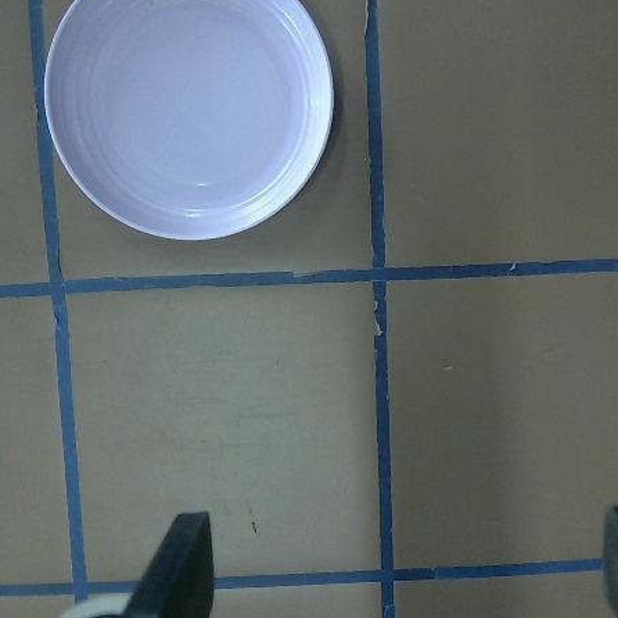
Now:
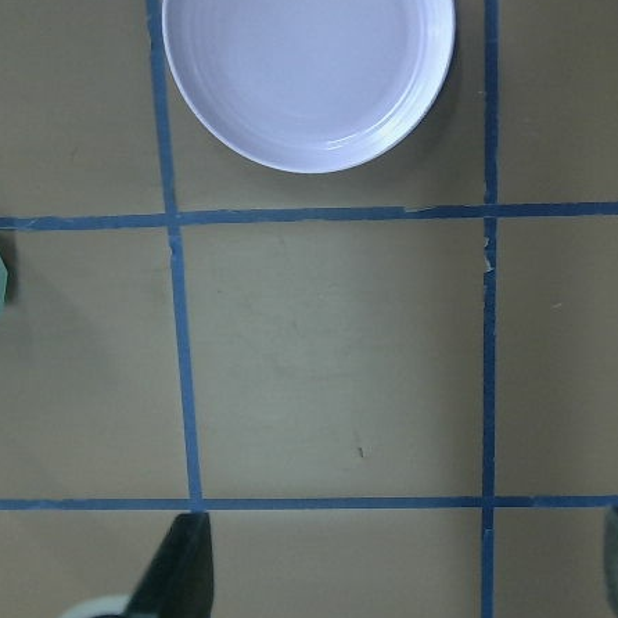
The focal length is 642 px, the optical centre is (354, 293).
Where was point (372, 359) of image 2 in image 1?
[264, 427]
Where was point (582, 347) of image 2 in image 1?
[477, 410]
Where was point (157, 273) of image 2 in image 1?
[40, 343]
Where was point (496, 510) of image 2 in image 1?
[396, 584]
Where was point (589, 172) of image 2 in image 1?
[473, 236]
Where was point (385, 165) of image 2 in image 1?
[273, 231]
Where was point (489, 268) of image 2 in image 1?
[380, 331]
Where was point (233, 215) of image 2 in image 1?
[120, 282]
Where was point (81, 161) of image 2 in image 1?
out of view
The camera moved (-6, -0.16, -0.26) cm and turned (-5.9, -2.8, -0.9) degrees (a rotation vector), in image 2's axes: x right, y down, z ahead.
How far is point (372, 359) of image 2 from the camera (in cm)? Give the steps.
In image 1: (264, 427)
Lens distortion: small
Without the rotation = (264, 427) rotated by (5.9, 2.8, 0.9) degrees = (295, 358)
Parallax in x = 295 − 372 = -77 px
Pixels from centre = 295 − 354 = -59 px
Depth = (focal length × move right − pixels from centre × move ahead) / parallax = (642 × (-6) − (-59) × (-0.26)) / (-77) = (-3852 − 15.34) / (-77) = -3867.34 / (-77) = 50.2 cm
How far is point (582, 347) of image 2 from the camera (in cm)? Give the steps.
In image 1: (477, 410)
Lens distortion: small
Without the rotation = (477, 410) rotated by (5.9, 2.8, 0.9) degrees = (507, 346)
Parallax in x = 507 − 582 = -75 px
Pixels from centre = 507 − 354 = 153 px
Depth = (focal length × move right − pixels from centre × move ahead) / parallax = (642 × (-6) − 153 × (-0.26)) / (-75) = (-3852 − (-39.78)) / (-75) = -3812.22 / (-75) = 50.8 cm
